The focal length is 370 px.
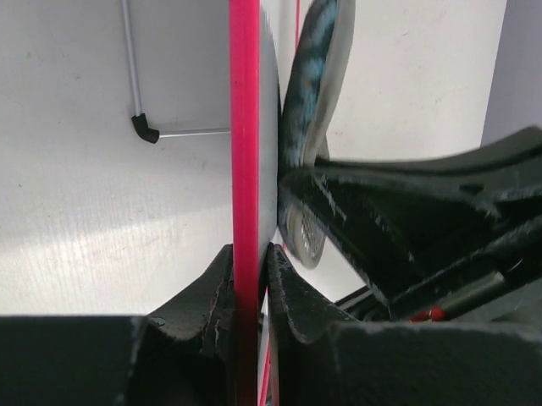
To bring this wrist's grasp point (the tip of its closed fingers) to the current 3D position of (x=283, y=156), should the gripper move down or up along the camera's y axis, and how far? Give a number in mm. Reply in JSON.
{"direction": "up", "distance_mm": 41}

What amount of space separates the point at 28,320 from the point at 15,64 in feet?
0.788

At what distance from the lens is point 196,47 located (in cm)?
27.8

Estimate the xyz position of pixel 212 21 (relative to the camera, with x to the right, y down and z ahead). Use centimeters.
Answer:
(-4.5, -13.9, 28.1)

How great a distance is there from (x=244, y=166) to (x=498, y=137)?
0.677 meters

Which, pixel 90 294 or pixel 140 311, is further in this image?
pixel 140 311

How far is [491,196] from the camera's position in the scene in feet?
0.497

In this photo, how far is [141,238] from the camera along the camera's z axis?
29.4 centimetres

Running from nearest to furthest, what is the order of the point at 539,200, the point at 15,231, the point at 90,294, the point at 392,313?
the point at 539,200
the point at 392,313
the point at 15,231
the point at 90,294

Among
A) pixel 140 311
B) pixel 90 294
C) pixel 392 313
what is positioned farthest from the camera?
pixel 140 311

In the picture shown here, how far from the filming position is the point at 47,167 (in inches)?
9.34

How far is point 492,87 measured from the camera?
59.0cm

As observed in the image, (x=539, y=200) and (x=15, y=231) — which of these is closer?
(x=539, y=200)

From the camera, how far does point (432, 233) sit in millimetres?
168

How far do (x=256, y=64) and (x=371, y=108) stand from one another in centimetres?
37.8

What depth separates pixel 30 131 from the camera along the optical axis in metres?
0.226

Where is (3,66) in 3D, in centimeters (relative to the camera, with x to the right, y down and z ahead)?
(-15.7, -8.0, 20.9)

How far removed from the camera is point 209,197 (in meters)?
0.323

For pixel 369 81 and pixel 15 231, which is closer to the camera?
pixel 15 231

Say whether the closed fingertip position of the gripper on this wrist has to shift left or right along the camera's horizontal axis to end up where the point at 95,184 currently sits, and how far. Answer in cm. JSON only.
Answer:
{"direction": "left", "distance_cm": 12.0}

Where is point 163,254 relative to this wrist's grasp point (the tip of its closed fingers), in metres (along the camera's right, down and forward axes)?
(-0.086, 0.024, 0.162)

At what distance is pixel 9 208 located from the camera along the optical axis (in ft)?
0.755

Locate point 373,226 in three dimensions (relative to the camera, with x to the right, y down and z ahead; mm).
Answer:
(48, 11, 174)

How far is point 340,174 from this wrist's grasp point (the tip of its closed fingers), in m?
0.054

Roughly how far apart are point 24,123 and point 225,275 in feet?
0.645

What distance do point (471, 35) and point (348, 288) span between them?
0.387 m

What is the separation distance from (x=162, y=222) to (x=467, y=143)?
506mm
